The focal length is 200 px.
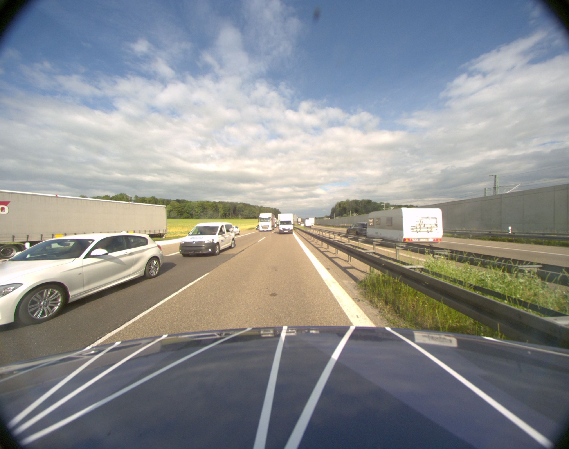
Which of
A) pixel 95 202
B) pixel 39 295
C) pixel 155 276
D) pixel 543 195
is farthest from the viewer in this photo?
pixel 543 195

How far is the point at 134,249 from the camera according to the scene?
5.83m

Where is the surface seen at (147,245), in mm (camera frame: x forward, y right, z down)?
(6126, -4246, 574)

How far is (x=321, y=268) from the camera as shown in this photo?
23.5ft

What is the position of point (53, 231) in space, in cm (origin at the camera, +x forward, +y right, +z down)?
(1379, -1605, 32)

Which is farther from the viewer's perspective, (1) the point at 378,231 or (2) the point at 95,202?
(2) the point at 95,202

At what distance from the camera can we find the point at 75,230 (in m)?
15.0

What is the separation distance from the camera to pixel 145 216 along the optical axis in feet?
66.8

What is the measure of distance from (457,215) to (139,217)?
24437mm

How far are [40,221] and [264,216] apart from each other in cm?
3141

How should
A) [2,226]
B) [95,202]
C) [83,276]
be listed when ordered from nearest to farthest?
[83,276]
[2,226]
[95,202]

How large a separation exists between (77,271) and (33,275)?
534 mm

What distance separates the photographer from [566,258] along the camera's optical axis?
30.1 feet

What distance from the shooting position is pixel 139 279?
548 centimetres

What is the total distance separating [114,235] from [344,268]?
20.0 metres

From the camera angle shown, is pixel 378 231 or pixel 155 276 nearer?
pixel 155 276

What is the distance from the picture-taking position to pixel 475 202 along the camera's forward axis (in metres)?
26.4

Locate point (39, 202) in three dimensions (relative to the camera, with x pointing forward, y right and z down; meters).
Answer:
(13.22, -16.29, -1.61)

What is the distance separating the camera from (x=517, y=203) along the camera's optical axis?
847 inches

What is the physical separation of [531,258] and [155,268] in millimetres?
15627

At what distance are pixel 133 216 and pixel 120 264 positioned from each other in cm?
1788

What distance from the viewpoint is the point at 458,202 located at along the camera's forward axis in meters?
29.0
